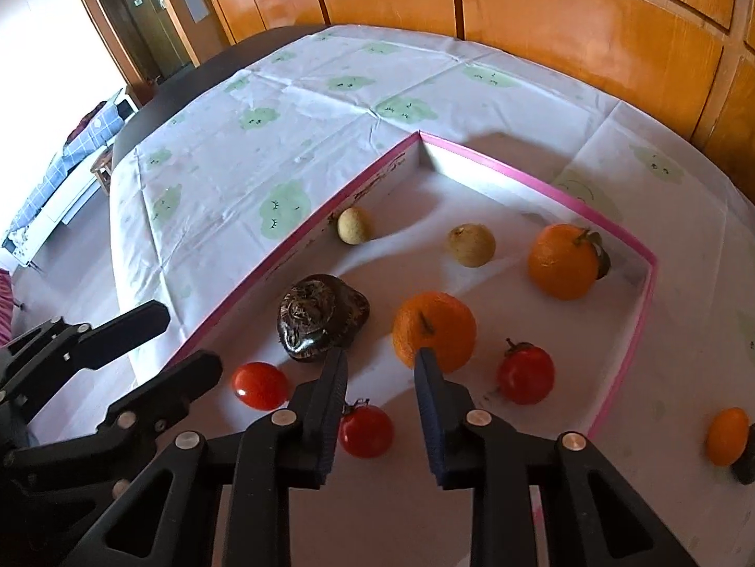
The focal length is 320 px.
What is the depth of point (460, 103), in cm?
28.0
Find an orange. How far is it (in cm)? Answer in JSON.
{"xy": [437, 322], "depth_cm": 13.6}
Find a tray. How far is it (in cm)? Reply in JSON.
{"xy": [379, 522], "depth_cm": 12.3}
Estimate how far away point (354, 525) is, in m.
0.124
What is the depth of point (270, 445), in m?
0.066
